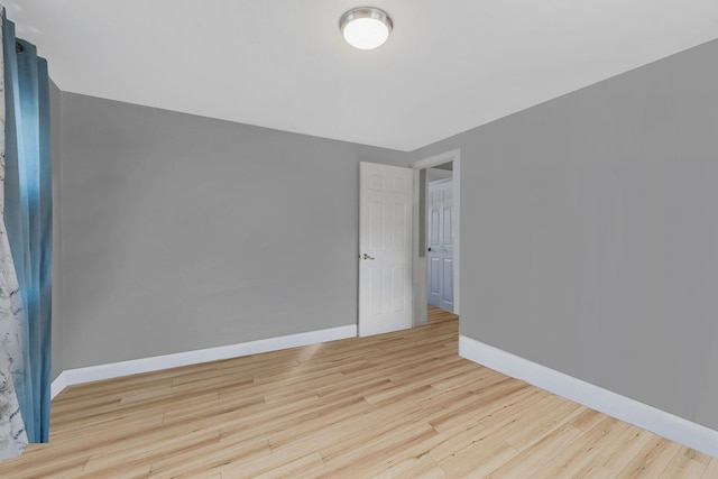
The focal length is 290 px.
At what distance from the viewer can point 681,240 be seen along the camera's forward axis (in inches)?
71.4

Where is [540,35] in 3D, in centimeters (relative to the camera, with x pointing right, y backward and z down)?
(106, -172, -120)

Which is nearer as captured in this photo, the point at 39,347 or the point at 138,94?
the point at 39,347

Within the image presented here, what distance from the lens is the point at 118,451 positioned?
168cm

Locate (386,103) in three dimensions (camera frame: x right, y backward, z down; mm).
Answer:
(244, -2604, -1204)

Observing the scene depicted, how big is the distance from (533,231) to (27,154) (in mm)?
3633

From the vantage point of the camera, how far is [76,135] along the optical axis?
7.98 ft

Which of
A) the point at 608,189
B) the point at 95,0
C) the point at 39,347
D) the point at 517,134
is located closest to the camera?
the point at 95,0

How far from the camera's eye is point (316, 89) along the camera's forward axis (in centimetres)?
235

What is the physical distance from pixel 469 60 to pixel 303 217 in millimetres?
2185

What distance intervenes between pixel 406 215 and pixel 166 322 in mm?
2940

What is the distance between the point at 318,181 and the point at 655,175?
2.88 m

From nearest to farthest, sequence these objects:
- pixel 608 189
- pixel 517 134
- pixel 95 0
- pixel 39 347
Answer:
pixel 95 0 < pixel 39 347 < pixel 608 189 < pixel 517 134

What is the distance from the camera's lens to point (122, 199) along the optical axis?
8.49 feet

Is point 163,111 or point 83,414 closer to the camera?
point 83,414

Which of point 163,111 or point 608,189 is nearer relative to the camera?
point 608,189

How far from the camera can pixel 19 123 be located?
65.6 inches

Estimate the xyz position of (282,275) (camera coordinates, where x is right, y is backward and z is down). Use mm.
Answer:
(-851, -3252, 398)

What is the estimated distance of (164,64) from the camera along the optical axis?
2023mm

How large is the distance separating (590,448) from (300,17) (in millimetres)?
2955

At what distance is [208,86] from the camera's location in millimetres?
2316

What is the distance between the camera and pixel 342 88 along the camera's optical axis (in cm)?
233

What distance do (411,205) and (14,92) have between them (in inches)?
139
